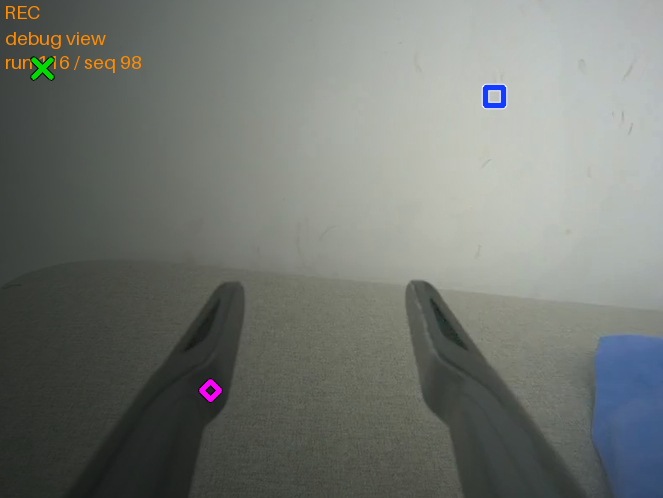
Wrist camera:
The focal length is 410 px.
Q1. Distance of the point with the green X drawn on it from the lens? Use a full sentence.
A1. Seen from the camera, the point with the green X drawn on it lies at a depth of 47.4 centimeters.

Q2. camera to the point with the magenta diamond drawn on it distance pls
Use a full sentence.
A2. From the look of it, the point with the magenta diamond drawn on it is 7.8 centimeters from the camera.

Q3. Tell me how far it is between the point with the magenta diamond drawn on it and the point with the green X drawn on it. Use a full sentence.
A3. The vector from the point with the magenta diamond drawn on it to the point with the green X drawn on it has a length of 56.1 centimeters.

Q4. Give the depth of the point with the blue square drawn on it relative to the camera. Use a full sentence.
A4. From where the picture was taken, the point with the blue square drawn on it is about 50.2 centimeters away.

